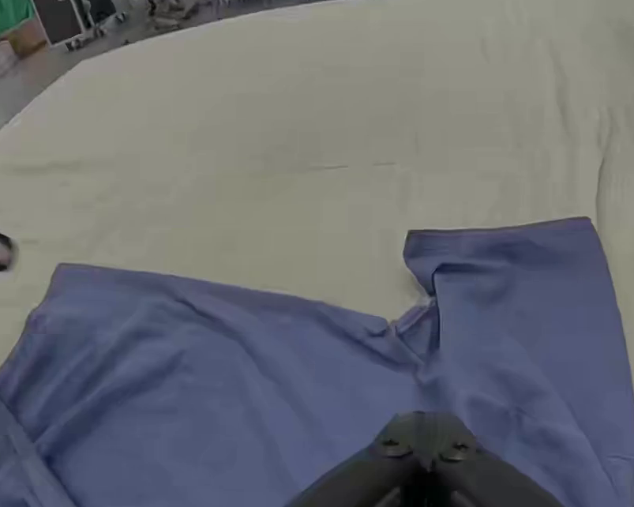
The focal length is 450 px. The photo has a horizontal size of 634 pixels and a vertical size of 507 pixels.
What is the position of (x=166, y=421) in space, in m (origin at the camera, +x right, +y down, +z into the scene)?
(-0.130, 0.137, 0.353)

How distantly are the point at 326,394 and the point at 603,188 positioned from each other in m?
0.34

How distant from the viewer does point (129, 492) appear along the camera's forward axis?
30.8 centimetres

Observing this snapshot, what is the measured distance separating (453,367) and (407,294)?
8.3cm

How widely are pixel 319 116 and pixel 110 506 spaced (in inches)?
21.21

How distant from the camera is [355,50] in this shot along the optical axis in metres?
0.80

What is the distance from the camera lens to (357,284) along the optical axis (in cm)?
39.8

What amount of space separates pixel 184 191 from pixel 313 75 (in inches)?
12.86

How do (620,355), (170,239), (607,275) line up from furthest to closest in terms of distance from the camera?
(170,239)
(607,275)
(620,355)

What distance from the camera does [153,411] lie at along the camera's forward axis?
14.26 inches

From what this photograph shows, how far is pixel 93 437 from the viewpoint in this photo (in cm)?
35.1

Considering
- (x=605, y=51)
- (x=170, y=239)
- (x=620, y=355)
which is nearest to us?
(x=620, y=355)

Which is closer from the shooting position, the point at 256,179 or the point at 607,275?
the point at 607,275

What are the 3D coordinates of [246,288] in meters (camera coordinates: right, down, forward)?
(-0.068, 0.033, 0.432)

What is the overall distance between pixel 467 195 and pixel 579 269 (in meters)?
0.14

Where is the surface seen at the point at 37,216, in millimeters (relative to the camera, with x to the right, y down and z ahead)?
(-481, -55, 685)

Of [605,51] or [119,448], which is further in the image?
[605,51]

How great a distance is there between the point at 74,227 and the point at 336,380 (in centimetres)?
48.5

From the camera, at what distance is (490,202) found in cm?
42.0

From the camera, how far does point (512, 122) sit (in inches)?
19.90

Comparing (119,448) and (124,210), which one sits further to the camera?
(124,210)

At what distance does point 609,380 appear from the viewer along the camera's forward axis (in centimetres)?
26.3

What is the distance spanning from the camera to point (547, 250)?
0.36 m
